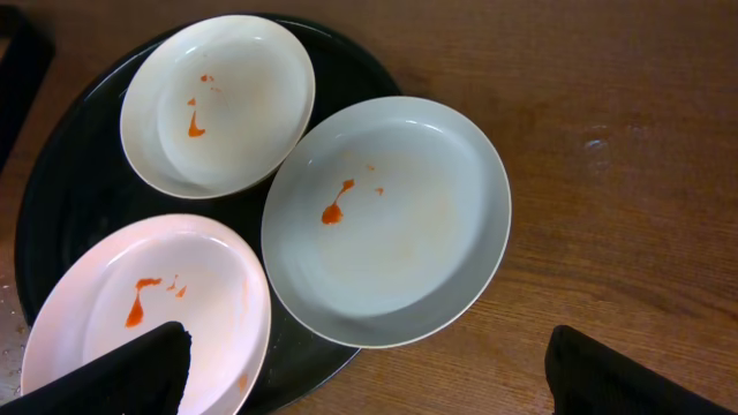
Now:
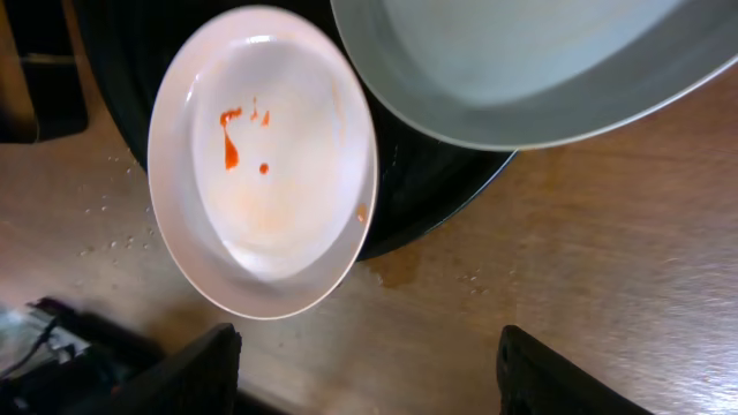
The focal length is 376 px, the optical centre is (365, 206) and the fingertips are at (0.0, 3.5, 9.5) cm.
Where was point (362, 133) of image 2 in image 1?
[260, 318]
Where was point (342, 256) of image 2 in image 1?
out of view
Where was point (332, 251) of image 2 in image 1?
out of view
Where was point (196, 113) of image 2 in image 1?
[114, 274]
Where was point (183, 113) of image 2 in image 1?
[101, 273]
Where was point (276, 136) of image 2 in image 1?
[185, 307]
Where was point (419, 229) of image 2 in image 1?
[284, 401]
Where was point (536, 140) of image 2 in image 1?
[374, 343]
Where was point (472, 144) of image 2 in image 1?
[334, 340]
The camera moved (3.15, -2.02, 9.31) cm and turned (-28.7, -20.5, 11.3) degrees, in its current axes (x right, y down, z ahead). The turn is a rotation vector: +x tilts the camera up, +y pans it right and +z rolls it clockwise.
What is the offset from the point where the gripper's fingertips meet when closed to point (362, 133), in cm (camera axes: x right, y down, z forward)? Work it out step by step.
Same point in image 1: (260, 318)
Lens distortion: small
Without the rotation = (260, 318) rotated by (28.7, 20.5, -11.3) degrees = (404, 128)
Shift in x = 404 − 362 = 42 px
Pixels from centre = 404 − 365 = 39 px
Depth = (focal length × move right − pixels from centre × move ahead) ÷ shift = (376 × 3.15 − 39 × 9.31) ÷ 42 = (1184.4 − 363.09) ÷ 42 = 821.31 ÷ 42 = 19.6 cm
Right of the camera = (x − centre x) × depth ÷ focal length = (362 − 365) × 19.6 ÷ 376 = -0.2 cm
Down from the camera = (y − centre y) × depth ÷ focal length = (133 − 206) × 19.6 ÷ 376 = -3.8 cm
Offset = (right, down, depth) − fingertips = (-0.2, -3.8, 19.6) − (0.0, 3.5, 9.5) = (-0.2, -7.3, 10.1) cm
Between the fingers? no
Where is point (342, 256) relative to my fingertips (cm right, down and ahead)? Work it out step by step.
Same point in image 1: out of view, so can't triangulate
Depth ≈ 21.2 cm
Right of the camera = (x − centre x) × depth ÷ focal length = (342 − 365) × 21.2 ÷ 376 = -1.3 cm
Down from the camera = (y − centre y) × depth ÷ focal length = (256 − 206) × 21.2 ÷ 376 = 2.8 cm
Offset = (right, down, depth) − fingertips = (-1.3, 2.8, 21.2) − (0.0, 3.5, 9.5) = (-1.3, -0.7, 11.7) cm
Between the fingers? no
